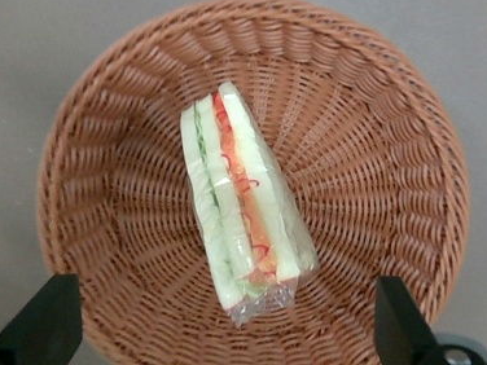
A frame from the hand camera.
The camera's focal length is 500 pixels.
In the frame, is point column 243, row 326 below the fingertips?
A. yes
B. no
A
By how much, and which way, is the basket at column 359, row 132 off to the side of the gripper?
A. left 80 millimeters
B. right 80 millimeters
B
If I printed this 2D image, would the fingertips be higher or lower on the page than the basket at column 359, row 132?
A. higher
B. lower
B
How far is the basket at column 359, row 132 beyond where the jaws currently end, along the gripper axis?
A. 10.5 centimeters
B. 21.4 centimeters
B
